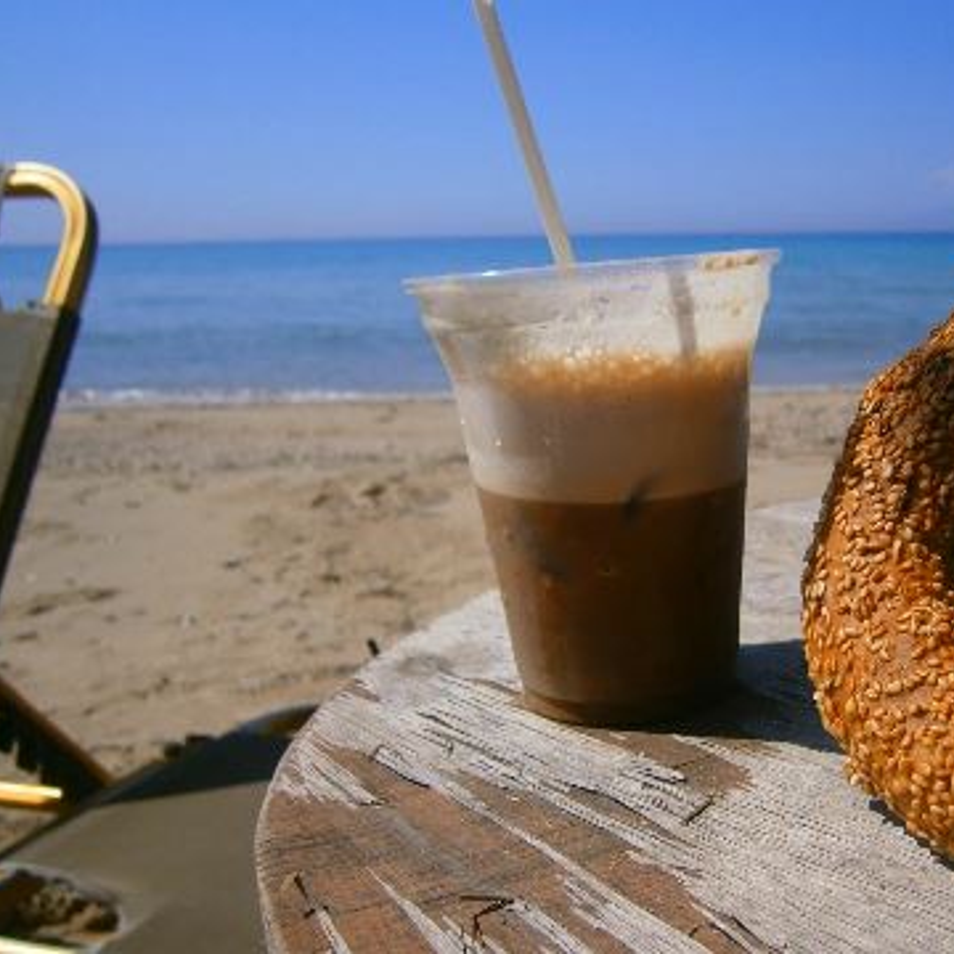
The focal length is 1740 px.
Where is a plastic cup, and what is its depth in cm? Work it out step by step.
Location: (608, 470)
Opposite edges: (597, 263), (634, 719)
Size in the image = √((634 − 597)² + (719 − 263)²) = 457 px
Real size ≈ 11.7 cm
Depth = focal length × real size ÷ size in the image = 1740 × 11.7 ÷ 457 = 44.5 cm
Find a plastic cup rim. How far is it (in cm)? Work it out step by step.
Location: (592, 268)
Opposite edges: (404, 284), (780, 255)
Size in the image = √((780 − 404)² + (284 − 255)²) = 377 px
Real size ≈ 9.1 cm
Depth = focal length × real size ÷ size in the image = 1740 × 9.1 ÷ 377 = 42.0 cm
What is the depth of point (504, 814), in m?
0.40
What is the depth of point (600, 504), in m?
0.44
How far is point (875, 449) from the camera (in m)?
0.41
